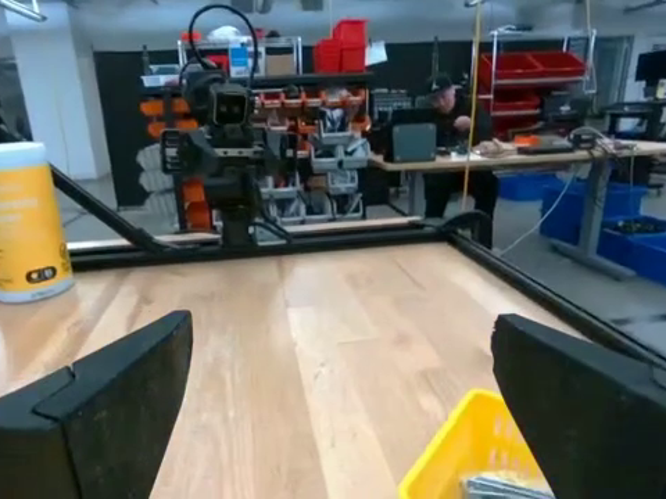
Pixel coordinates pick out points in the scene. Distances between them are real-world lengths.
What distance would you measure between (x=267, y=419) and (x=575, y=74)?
5483mm

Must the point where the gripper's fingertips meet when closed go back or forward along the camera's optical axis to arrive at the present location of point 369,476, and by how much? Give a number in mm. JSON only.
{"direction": "forward", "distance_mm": 201}

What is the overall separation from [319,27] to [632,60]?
11.366 feet

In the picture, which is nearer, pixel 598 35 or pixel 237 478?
pixel 237 478

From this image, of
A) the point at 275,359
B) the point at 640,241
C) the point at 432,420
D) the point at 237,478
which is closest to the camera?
the point at 237,478

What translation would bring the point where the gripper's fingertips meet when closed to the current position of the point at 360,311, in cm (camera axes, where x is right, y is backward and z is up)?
(3.1, -44.7, -5.7)

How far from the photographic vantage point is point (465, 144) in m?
2.607

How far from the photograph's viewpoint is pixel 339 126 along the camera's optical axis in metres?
2.296

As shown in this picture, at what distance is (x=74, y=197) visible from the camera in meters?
0.672

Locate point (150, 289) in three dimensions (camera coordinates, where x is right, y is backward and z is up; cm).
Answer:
(-26.7, -63.3, -5.8)

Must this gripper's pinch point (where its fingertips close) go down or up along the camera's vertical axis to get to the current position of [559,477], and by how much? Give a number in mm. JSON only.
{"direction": "down", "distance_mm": 23}

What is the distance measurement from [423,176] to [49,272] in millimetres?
2337

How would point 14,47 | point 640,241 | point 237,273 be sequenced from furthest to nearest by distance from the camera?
1. point 14,47
2. point 640,241
3. point 237,273

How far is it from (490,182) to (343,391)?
103.92 inches

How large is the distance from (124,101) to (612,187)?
12.965 feet

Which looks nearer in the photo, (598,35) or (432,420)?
(432,420)

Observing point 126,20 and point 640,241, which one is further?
point 126,20

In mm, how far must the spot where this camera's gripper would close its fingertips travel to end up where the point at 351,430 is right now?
274

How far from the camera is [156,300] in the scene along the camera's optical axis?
0.596 m

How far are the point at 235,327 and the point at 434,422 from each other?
25.5 cm

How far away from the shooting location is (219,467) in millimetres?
315

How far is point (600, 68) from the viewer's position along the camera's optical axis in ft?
17.114

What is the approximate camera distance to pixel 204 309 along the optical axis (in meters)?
0.567

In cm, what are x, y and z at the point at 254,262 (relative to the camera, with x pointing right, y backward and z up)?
(-13.1, -73.2, -2.2)

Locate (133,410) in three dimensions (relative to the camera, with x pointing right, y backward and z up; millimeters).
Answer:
(-34, -74, -28)

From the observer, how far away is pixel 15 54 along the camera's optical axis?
179.86 inches

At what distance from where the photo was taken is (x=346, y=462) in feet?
1.058
